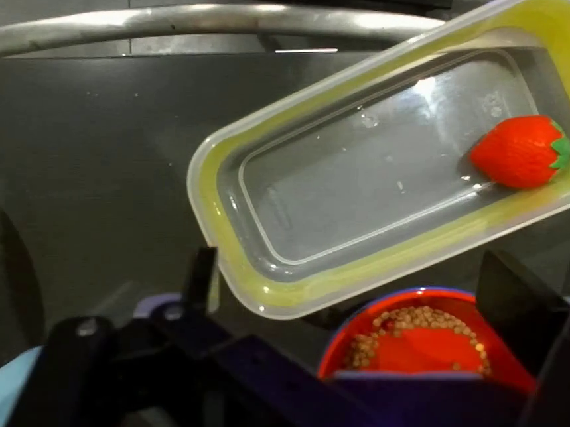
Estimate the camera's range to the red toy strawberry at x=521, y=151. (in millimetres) Roughly 280mm
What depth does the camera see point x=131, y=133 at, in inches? Roughly 12.9in
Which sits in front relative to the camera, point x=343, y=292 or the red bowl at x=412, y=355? Point x=343, y=292
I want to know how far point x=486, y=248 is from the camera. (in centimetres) Roughly 32.9cm
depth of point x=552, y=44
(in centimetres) Roughly 29.9cm
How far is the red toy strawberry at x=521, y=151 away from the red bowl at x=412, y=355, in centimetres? Roughly 14.7cm
